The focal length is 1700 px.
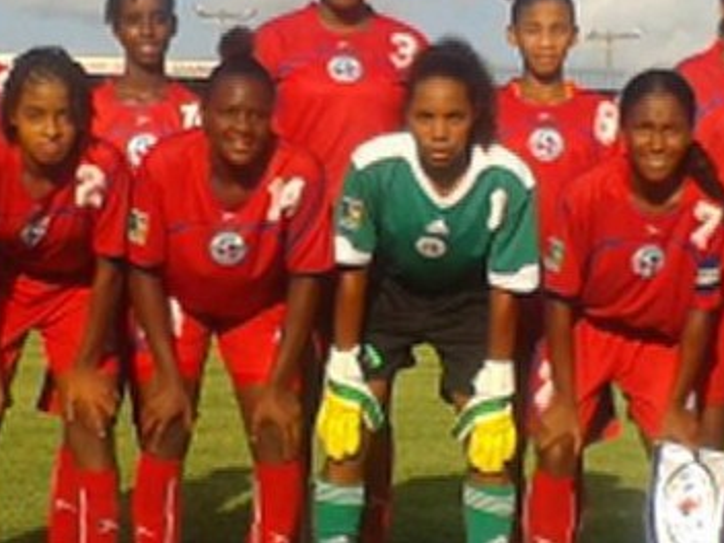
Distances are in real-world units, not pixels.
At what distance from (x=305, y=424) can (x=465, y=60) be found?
1.34 m

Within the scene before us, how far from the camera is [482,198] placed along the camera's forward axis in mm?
5322

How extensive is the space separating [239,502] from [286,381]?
3.30 m

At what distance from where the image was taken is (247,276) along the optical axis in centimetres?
536

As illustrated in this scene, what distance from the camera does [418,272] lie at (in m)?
5.50

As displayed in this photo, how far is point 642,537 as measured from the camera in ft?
25.4

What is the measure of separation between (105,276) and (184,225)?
0.99 feet

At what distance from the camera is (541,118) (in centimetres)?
596

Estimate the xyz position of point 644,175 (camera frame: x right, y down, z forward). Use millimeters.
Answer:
(889, -301, 5324)

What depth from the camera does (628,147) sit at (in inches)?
210

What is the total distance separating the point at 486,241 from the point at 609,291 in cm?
43

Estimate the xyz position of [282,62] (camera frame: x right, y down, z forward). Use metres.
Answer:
(-0.28, -0.74, 6.02)

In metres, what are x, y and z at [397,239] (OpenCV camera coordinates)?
(0.11, -0.10, 5.40)

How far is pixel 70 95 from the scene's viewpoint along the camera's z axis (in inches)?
209

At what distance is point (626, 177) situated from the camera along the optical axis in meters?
5.39

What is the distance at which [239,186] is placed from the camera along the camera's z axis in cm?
531

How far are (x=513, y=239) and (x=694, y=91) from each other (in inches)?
33.4

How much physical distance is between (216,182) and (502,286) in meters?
0.96
